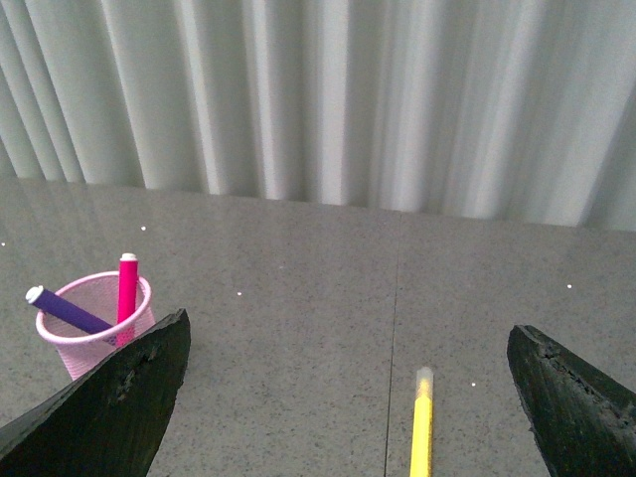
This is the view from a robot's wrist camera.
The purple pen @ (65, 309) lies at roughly 31cm from the camera.
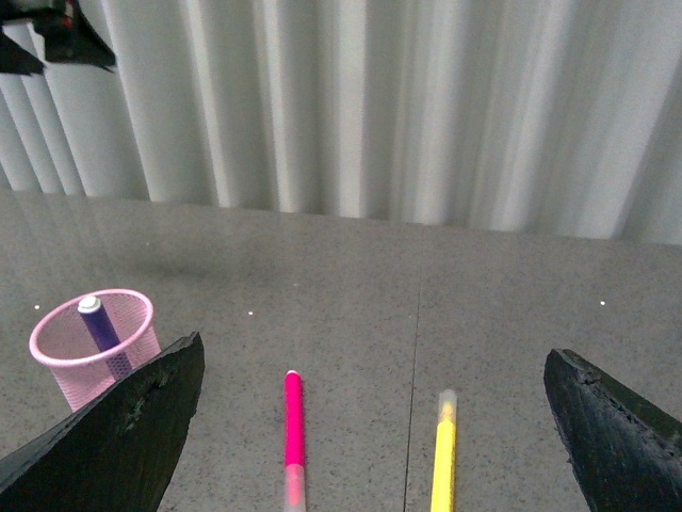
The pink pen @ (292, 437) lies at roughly 33cm from the camera.
